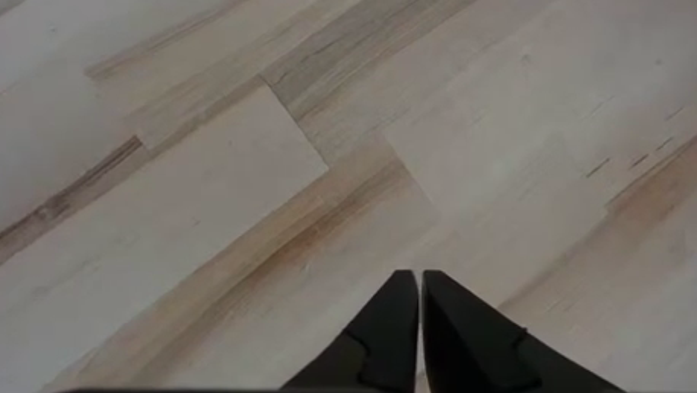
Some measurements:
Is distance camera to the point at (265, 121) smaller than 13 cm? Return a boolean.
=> false
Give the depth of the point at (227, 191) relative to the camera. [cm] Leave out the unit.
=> 19.7
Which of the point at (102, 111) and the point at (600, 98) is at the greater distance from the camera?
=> point at (600, 98)
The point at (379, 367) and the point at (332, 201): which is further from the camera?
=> point at (332, 201)
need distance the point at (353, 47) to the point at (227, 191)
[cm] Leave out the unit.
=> 7.7
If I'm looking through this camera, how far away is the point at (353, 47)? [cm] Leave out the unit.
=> 20.4
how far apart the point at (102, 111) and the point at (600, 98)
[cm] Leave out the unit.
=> 21.0
